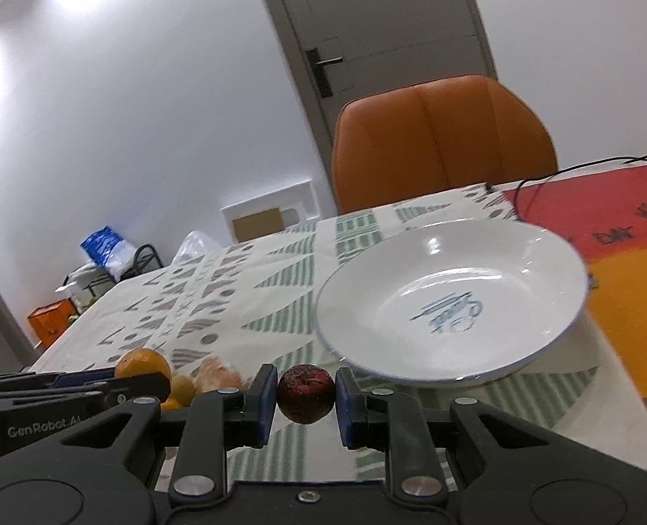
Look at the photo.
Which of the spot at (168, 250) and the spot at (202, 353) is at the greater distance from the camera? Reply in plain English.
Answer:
Of the spot at (168, 250) and the spot at (202, 353), the one sitting further away is the spot at (168, 250).
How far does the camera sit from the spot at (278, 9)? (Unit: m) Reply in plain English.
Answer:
The spot at (278, 9) appears at a camera distance of 1.42 meters.
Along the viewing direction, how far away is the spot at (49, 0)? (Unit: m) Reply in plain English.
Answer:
The camera is separated from the spot at (49, 0) by 1.35 meters.
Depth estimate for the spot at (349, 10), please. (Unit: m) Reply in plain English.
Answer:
The z-distance from the camera to the spot at (349, 10) is 1.40 meters.
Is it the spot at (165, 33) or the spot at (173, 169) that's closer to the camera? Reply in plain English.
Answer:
Between the spot at (173, 169) and the spot at (165, 33), the nearer to the camera turns out to be the spot at (165, 33).
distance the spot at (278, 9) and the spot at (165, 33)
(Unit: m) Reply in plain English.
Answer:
As the crow flies, the spot at (278, 9) to the spot at (165, 33) is 0.54 meters.
